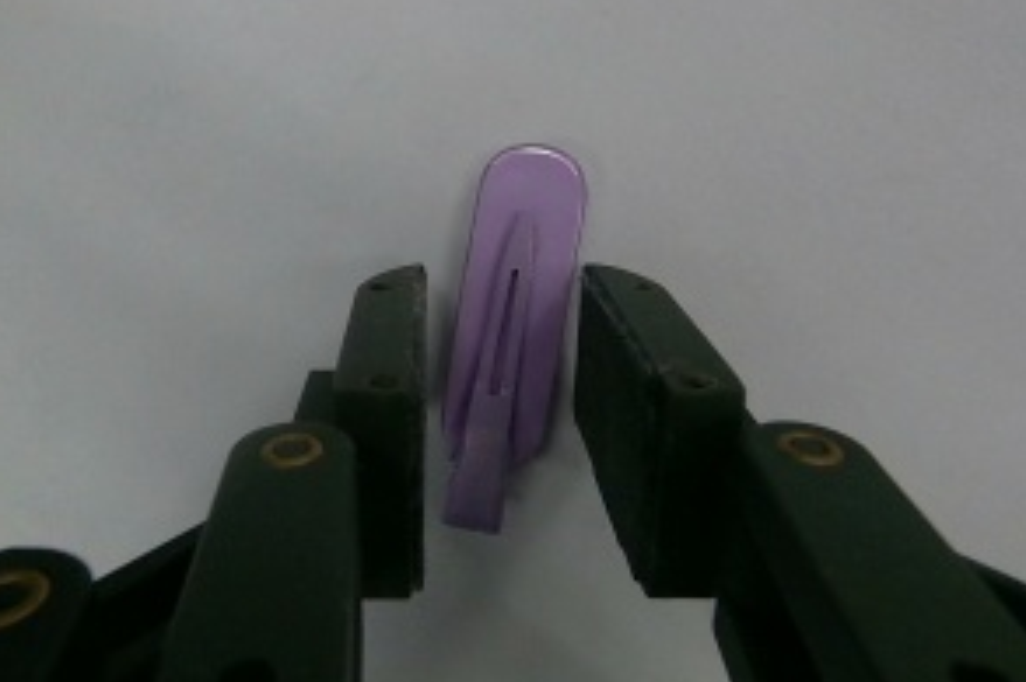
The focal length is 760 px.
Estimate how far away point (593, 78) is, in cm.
10.9
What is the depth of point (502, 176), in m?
0.11
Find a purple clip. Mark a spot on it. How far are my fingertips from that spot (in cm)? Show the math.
Where the fingertips would meet: at (503, 334), depth ≈ 11.2 cm
Purple clip: at (513, 337), depth ≈ 10.1 cm
Forward = object depth − fingertip depth = 10.1 − 11.2 = -1.1 cm
Right of the fingertips ≈ 0.0 cm
Down from the fingertips ≈ 0.0 cm
Total distance = √(forward² + right² + down²) = √((-1.1)² + 0.0² + 0.0²) = 1.1 cm
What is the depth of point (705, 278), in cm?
10.9
